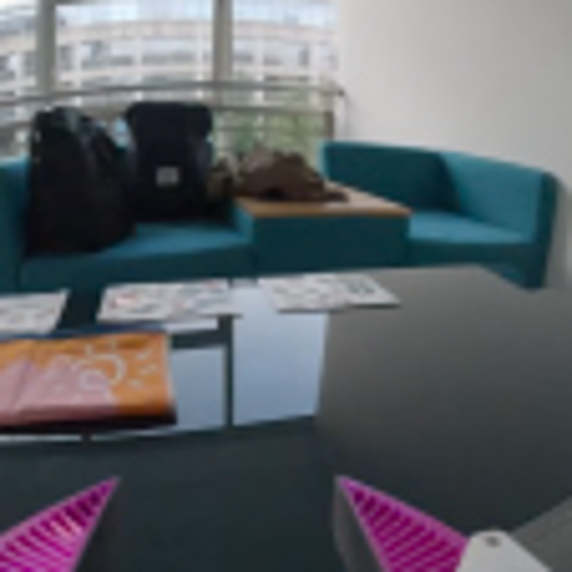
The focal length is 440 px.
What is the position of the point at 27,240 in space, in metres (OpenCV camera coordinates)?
(-0.651, -0.126, 0.992)

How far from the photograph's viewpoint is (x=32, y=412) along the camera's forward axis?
369 mm

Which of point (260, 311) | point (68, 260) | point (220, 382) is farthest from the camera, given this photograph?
point (68, 260)

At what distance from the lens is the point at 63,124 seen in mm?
895

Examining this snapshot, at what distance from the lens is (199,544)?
26.8 cm

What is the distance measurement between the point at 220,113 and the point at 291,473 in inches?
114.16

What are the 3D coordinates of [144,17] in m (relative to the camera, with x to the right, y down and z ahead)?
(-0.901, -1.895, 2.558)

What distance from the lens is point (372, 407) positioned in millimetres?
440

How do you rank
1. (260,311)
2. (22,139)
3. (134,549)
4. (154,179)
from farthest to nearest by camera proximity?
(22,139)
(154,179)
(260,311)
(134,549)

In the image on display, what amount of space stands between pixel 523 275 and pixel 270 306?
1.148 m

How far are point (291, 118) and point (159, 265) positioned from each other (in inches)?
91.76

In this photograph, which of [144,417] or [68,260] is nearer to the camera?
[144,417]

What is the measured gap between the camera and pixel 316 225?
1144mm

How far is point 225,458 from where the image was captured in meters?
0.359

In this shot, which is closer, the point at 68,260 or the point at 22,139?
the point at 68,260

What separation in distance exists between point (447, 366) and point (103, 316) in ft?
1.578

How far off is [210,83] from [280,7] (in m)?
0.819

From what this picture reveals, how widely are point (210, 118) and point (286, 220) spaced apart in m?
0.627

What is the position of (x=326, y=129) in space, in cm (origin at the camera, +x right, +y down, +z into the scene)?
(32.5, -115.7, 313.6)

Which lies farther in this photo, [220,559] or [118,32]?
[118,32]

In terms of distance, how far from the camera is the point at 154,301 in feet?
2.220

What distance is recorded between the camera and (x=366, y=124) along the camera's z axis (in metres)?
2.702

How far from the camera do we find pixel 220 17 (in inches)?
105.27
